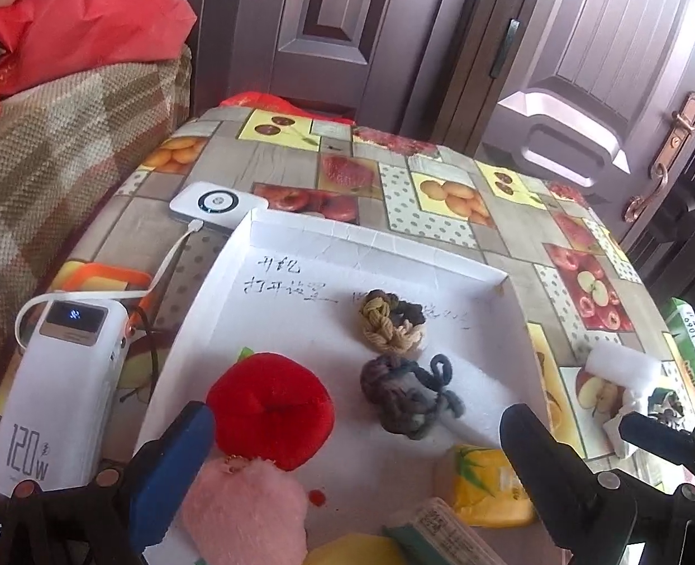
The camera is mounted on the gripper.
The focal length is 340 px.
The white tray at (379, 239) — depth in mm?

I'd say 302 mm.

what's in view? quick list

A shallow open box holding soft toys, knotted cord bundles and small packets, plus a power bank and a cabled device on a patterned tablecloth.

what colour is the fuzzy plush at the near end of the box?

The fuzzy plush is pink.

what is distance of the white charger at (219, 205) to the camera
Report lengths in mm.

Around 321 mm.

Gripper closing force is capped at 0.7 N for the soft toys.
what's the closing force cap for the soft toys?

The closing force cap is 0.7 N.

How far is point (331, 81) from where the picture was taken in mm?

725 mm.

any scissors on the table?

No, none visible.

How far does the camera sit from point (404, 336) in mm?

It's about 249 mm away.

